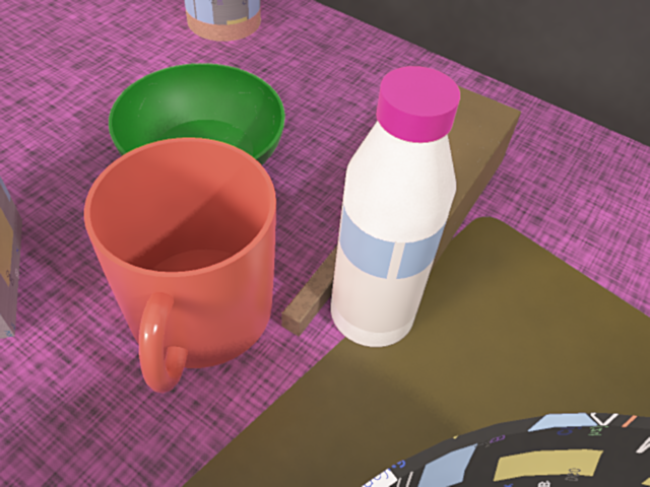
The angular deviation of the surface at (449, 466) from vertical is 3°.
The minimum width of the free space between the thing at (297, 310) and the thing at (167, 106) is 71 mm.
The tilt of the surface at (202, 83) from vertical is 27°.
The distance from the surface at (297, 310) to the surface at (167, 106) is 191 mm.
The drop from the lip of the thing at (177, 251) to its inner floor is 83 mm.
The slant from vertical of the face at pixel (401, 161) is 20°.
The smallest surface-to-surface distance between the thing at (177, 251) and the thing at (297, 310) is 8 mm.
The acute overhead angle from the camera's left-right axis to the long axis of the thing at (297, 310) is 58°.
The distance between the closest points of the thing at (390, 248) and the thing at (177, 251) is 31 mm.
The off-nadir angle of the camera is 39°.
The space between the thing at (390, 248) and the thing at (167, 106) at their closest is 84 mm.
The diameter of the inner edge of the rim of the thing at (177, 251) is 80 mm.
